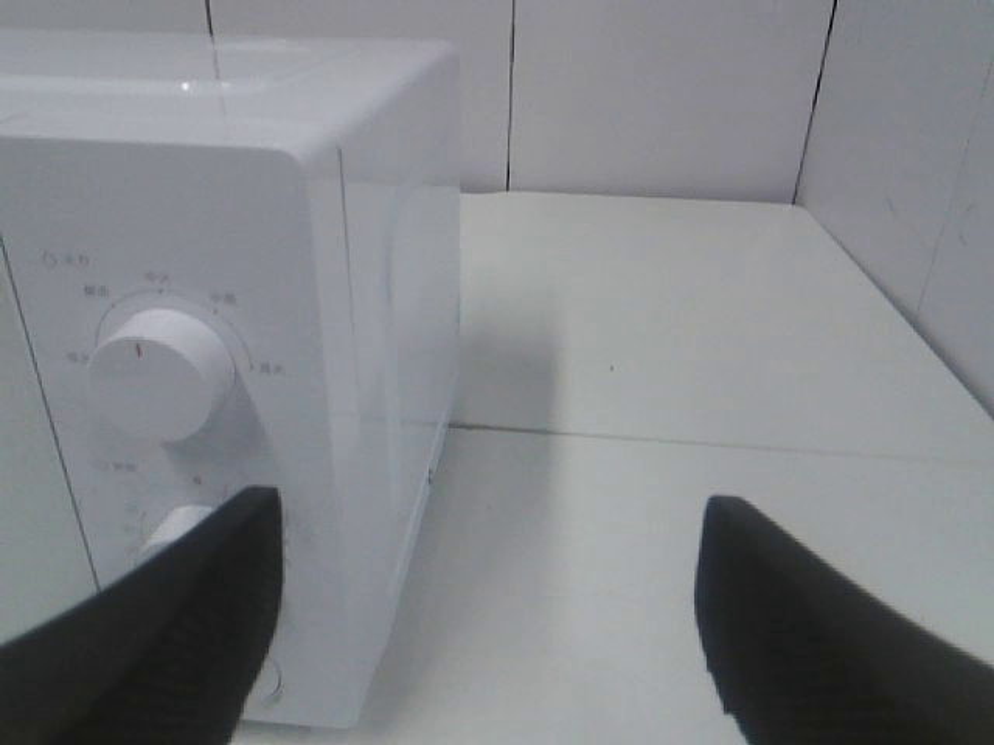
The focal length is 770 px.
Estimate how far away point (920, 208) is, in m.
0.667
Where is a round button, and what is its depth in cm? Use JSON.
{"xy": [163, 368], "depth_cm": 22.0}
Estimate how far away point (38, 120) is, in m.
0.221
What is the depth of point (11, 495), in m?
0.265
